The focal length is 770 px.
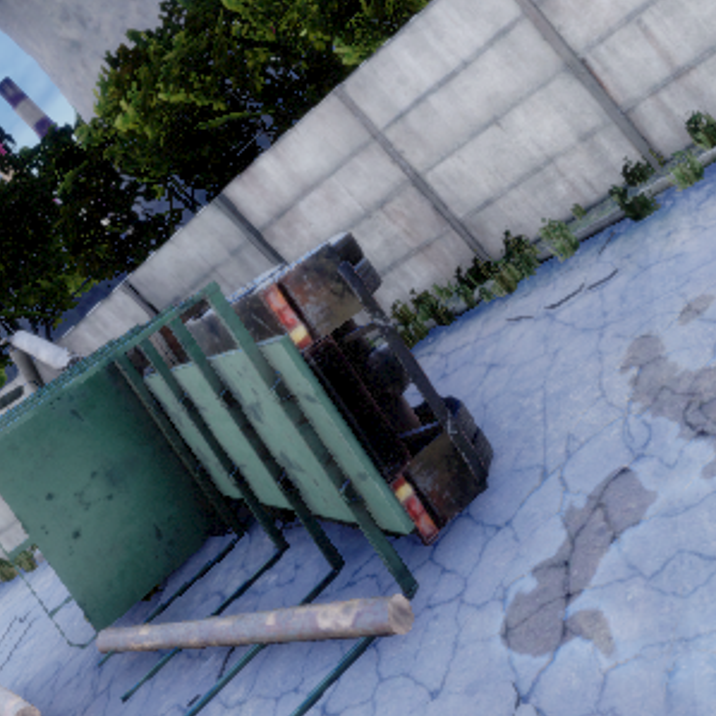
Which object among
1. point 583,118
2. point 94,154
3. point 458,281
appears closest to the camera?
point 583,118

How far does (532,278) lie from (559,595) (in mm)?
5515

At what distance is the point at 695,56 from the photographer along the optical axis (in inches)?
389

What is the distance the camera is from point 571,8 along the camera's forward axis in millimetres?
9854

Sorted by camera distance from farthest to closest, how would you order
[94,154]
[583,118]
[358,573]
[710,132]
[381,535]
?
[94,154], [583,118], [710,132], [358,573], [381,535]

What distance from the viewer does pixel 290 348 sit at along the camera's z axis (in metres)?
6.48

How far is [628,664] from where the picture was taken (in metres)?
5.31

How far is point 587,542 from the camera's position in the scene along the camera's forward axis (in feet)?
20.9

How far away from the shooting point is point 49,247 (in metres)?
20.5

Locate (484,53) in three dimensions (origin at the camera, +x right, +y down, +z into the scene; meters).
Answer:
(1.71, -4.21, 10.38)

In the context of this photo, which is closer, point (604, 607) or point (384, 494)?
point (604, 607)

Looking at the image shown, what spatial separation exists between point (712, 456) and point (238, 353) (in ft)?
13.1

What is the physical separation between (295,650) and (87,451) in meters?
4.70

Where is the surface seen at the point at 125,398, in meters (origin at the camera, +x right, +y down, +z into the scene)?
(-3.54, 0.58, 11.34)

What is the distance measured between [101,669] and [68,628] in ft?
9.21

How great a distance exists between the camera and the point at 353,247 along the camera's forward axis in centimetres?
744

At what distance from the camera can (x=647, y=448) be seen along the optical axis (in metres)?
6.69

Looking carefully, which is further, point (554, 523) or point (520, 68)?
point (520, 68)

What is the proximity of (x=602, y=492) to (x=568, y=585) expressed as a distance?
2.95ft

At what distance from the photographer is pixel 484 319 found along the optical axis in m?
11.0

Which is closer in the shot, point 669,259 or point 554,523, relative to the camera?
point 554,523

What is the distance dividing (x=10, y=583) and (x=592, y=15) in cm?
1834

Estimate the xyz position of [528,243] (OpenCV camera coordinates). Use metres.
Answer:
(2.34, -1.68, 11.07)
